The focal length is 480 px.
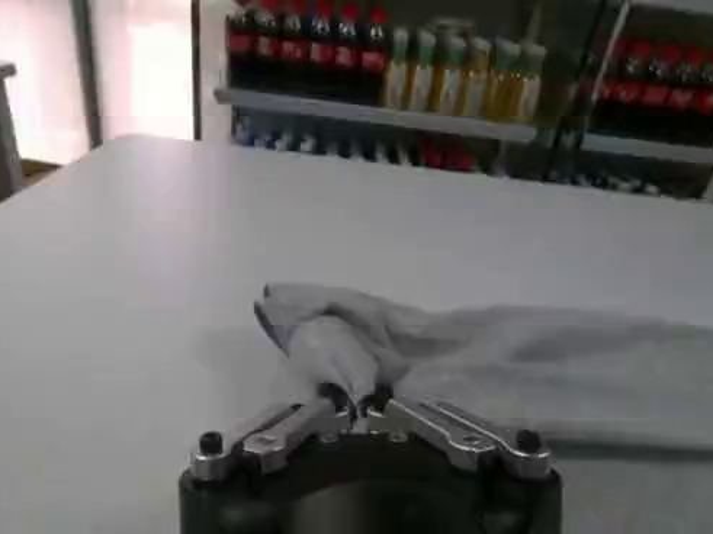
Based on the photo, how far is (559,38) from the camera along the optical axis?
1269 millimetres

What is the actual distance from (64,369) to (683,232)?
594 millimetres

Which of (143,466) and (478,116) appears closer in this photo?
(143,466)

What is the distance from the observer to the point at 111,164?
49.2cm

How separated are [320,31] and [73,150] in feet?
4.47

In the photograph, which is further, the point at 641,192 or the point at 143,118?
the point at 143,118

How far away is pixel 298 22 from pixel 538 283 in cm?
111.4

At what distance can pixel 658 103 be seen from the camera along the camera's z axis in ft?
4.38

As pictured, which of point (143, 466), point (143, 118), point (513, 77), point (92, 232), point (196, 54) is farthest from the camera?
point (143, 118)

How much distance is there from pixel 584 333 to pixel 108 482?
0.26 metres

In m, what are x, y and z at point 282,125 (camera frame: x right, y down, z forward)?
(-0.240, -0.453, 1.528)

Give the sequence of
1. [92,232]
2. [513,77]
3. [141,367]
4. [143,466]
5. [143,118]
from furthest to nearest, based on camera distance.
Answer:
[143,118] > [513,77] > [92,232] > [141,367] > [143,466]

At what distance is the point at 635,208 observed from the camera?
1.959ft

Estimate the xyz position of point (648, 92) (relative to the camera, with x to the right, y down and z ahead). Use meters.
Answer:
(0.773, -0.465, 1.324)

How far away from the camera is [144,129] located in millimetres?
1948

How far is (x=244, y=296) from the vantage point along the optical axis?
0.31 m

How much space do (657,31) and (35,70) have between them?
7.363 ft

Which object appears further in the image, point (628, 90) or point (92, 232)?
point (628, 90)

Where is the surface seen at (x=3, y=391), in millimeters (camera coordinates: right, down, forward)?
(-165, 58, 211)

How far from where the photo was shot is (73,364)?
0.763ft

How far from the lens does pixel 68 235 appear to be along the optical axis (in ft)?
1.14

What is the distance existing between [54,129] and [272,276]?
2.13 m

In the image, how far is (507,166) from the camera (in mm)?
1513
